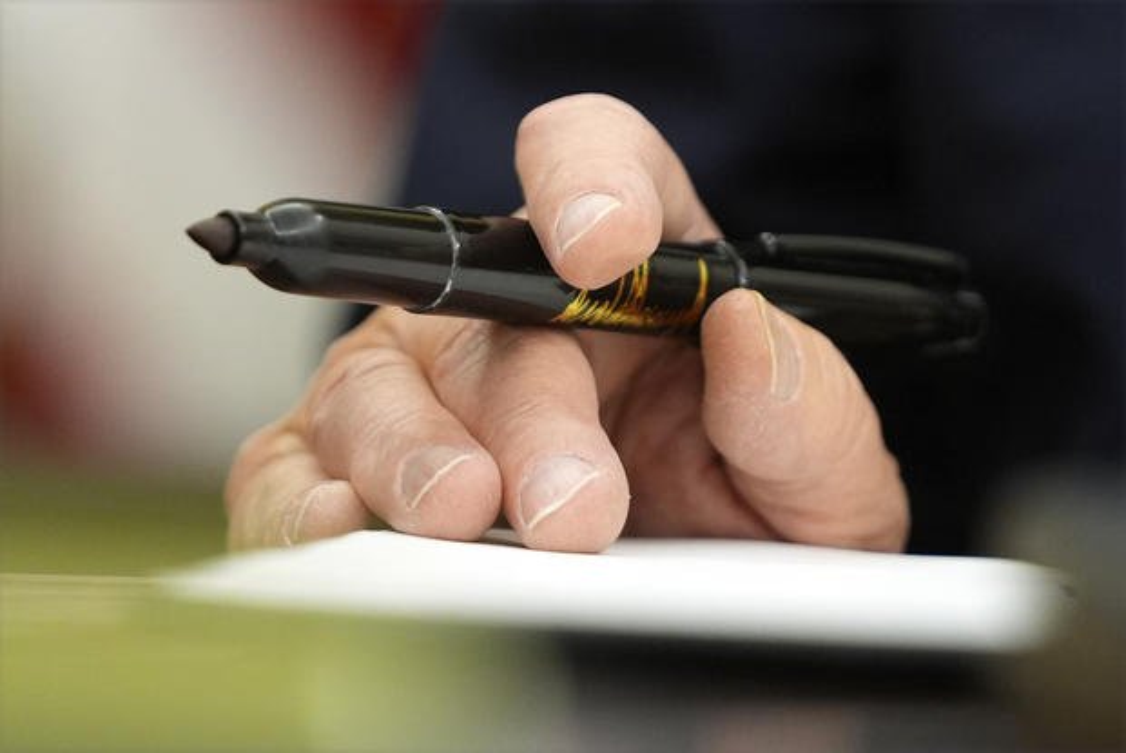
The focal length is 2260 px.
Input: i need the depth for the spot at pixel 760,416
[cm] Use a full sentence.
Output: Looking through the camera, the spot at pixel 760,416 is about 40.8 cm away.
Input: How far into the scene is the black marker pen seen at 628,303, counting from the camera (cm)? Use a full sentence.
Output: From the viewpoint of this photo, the black marker pen seen at 628,303 is 40.3 cm away.
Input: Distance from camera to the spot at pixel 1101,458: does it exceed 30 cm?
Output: Yes.
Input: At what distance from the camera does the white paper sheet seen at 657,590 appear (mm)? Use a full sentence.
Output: In camera coordinates, the white paper sheet seen at 657,590 has a depth of 303 mm.
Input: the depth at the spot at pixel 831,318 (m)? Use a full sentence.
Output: The camera is separated from the spot at pixel 831,318 by 0.443 m.
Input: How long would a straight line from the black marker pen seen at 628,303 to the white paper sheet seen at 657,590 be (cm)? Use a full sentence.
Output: A string stretched from the black marker pen seen at 628,303 to the white paper sheet seen at 657,590 would measure 10.8 cm.
